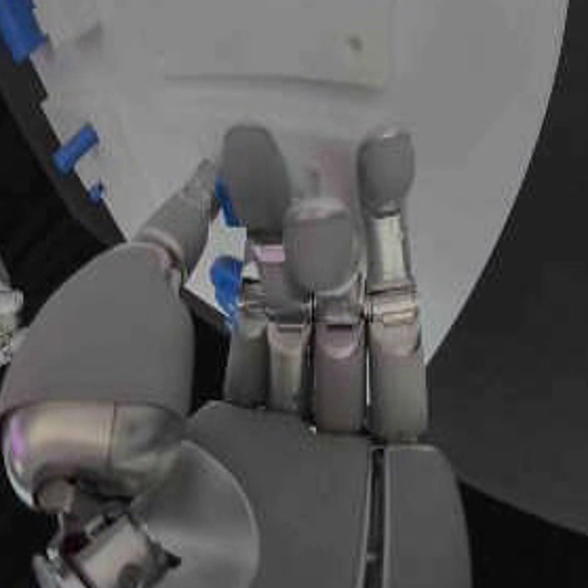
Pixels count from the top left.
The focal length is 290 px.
Distance between point (247, 83) and point (344, 57) please
Use mm. Approximately 44 mm.
200 mm — is point (369, 57) closer than that to the camera? Reply YES or NO. YES
How much more distant than point (344, 57) is point (247, 83) (mm)? Around 23 mm, I think.
What's the depth of point (277, 106) in this frame (mm)? 108 mm from the camera.
Let me know the depth of point (460, 363). Use mm. That's 183 mm.
Estimate how far from the lens point (420, 112) is. Use mm. 86 mm from the camera.
